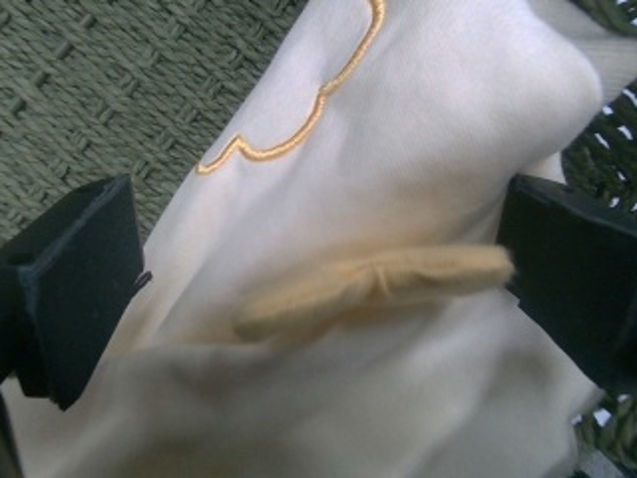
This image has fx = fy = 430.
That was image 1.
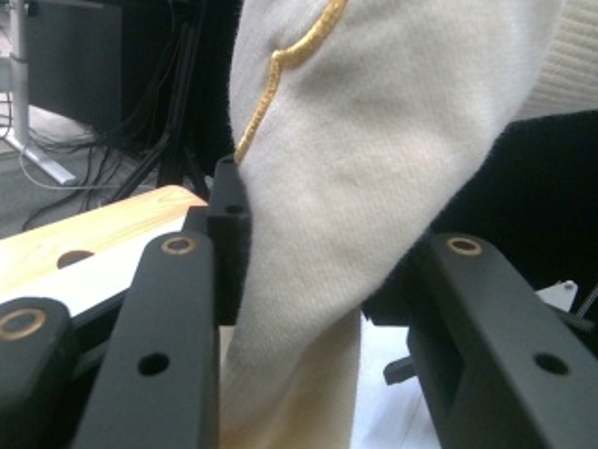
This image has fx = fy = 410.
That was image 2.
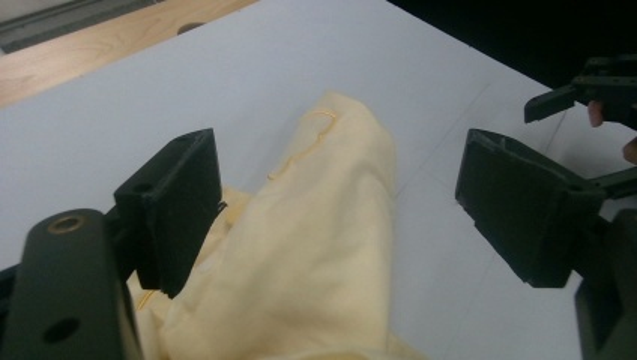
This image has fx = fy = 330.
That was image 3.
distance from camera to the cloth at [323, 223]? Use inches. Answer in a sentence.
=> In this image, the depth of the cloth at [323, 223] is roughly 6.8 in.
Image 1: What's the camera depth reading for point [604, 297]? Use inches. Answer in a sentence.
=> Point [604, 297] sits 3.0 in from the camera.
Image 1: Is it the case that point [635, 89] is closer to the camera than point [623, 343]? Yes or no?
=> no
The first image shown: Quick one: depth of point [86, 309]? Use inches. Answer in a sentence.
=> Point [86, 309] has a depth from the camera of 2.9 in.
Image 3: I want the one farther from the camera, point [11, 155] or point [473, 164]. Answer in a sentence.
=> Checking point [11, 155] against point [473, 164], the farther from the camera turns out to be point [11, 155].
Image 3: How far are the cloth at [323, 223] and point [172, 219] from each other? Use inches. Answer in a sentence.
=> The cloth at [323, 223] and point [172, 219] sit about 4.2 in from each other.
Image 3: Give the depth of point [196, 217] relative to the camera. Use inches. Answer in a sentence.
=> The depth of point [196, 217] is 3.5 in.
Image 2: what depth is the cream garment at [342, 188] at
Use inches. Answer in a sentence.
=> The camera depth at the cream garment at [342, 188] is 2.9 in.
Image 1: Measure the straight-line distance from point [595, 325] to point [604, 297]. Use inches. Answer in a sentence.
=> Measured in 3D, the distance from point [595, 325] to point [604, 297] is 0.2 in.
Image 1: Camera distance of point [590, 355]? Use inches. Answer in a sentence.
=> The distance from the camera to point [590, 355] comes out to 3.1 in.
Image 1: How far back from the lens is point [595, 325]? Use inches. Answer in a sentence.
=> Point [595, 325] is at a depth of 3.0 in.
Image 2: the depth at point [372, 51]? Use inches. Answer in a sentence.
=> The depth of point [372, 51] is 2.7 in.
